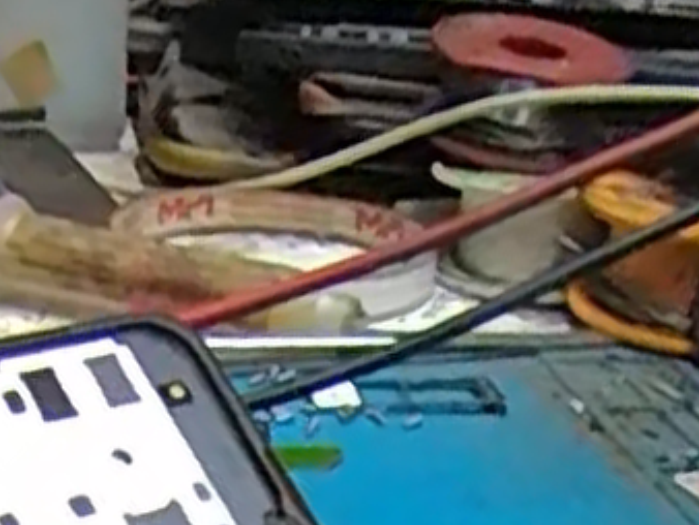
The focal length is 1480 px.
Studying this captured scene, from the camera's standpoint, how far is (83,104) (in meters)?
0.520

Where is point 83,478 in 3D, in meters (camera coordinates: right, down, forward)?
(-0.032, 0.026, 0.179)

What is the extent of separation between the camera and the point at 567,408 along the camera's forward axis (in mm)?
300

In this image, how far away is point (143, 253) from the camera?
0.328 meters

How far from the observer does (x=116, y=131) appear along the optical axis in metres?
0.536

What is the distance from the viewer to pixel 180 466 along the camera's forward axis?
7.37 inches

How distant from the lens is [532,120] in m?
0.391

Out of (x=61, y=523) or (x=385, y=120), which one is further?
(x=385, y=120)

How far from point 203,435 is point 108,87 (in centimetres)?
34.7

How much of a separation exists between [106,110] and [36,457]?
36.2 cm

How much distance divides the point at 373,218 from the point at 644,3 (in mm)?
103

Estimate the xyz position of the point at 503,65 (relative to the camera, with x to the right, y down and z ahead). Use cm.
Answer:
(4.1, -5.2, 39.3)

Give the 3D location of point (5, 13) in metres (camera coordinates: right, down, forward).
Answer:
(-0.116, -0.084, 0.501)

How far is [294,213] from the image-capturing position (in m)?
0.415

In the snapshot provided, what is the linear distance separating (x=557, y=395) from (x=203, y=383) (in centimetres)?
12.7

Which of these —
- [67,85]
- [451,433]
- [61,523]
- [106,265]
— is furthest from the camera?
[67,85]

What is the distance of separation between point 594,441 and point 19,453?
140 mm

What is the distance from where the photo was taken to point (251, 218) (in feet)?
1.359

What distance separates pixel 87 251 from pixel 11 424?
0.153 meters

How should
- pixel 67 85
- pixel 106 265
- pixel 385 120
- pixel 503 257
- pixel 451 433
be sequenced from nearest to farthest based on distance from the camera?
1. pixel 451 433
2. pixel 106 265
3. pixel 503 257
4. pixel 385 120
5. pixel 67 85

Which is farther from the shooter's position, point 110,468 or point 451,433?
point 451,433

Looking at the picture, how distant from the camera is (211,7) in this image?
507mm

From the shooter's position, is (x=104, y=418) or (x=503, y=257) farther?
(x=503, y=257)
